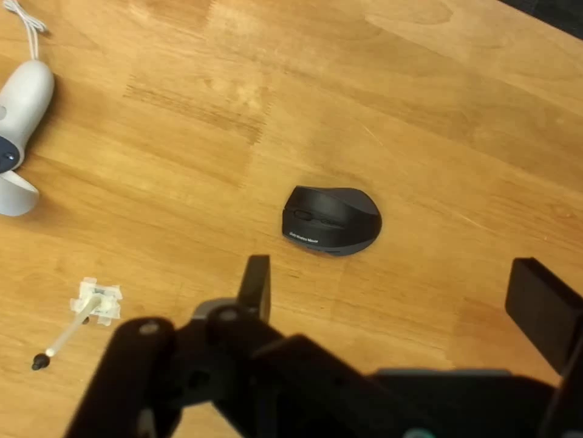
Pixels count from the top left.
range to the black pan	no black pan in this image
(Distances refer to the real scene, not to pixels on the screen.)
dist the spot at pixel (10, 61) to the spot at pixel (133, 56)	4.3in
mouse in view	yes
